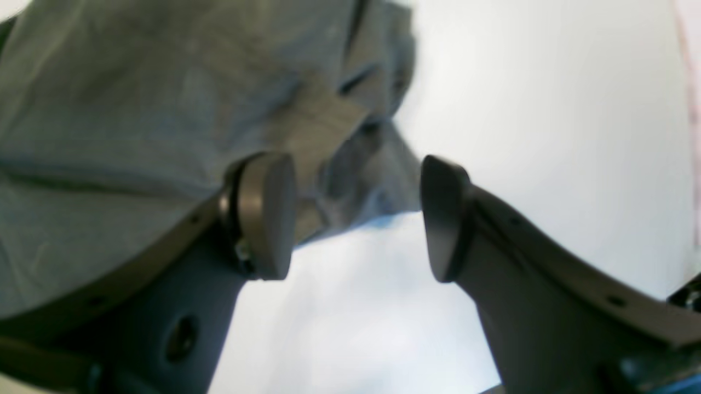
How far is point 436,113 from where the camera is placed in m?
0.215

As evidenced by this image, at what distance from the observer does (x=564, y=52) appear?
24.5cm

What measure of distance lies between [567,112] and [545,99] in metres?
0.030

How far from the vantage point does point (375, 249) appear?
20.6 cm

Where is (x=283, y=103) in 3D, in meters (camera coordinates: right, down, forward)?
(-0.040, -0.056, 0.178)

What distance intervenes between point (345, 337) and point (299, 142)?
0.132 metres

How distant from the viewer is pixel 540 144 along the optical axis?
0.254m

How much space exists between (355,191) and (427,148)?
2.51 inches

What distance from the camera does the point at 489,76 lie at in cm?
22.5

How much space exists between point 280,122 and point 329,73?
0.138ft

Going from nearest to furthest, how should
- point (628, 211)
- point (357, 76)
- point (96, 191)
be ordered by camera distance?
point (96, 191) < point (357, 76) < point (628, 211)

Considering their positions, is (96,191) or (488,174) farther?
(488,174)

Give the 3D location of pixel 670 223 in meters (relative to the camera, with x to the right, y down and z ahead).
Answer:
(0.369, 0.030, 0.341)

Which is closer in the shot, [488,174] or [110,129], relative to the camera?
[110,129]

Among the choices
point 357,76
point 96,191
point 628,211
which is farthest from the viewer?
point 628,211

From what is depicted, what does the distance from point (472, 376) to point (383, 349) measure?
89mm

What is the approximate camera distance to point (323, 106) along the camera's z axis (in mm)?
184

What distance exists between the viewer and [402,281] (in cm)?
21.5

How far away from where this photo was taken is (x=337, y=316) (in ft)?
0.653

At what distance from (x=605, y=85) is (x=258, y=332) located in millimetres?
350

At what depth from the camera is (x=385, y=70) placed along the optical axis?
192mm

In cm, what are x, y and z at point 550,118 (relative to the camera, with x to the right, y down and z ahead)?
(16.9, -6.7, 25.3)

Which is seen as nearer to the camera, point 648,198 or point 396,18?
point 396,18
